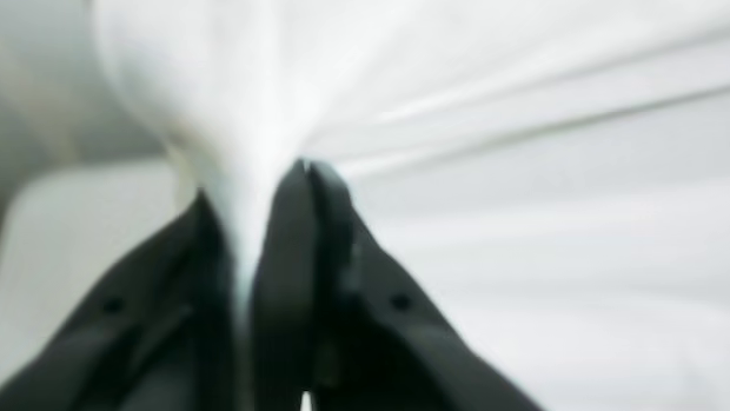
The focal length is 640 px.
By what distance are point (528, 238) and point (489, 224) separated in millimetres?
29

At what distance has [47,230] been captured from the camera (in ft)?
1.979

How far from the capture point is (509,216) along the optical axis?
0.501 metres

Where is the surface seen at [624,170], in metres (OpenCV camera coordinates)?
(0.187, -0.025, 0.507)

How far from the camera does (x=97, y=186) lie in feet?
2.079

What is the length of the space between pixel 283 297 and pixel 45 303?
53.7 centimetres

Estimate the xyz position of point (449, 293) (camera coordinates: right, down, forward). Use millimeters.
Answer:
(60, 66, 485)

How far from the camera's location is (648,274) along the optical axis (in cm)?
47.2

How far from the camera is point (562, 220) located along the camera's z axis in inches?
19.44

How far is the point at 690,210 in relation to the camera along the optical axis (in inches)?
19.28

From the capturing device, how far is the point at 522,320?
0.465m

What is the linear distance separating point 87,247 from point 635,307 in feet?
1.516

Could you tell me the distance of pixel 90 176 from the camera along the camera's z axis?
0.641m

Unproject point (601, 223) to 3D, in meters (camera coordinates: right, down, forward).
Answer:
(0.166, 0.014, 0.490)

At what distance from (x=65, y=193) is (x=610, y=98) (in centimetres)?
51.2

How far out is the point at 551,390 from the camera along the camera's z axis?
1.464ft
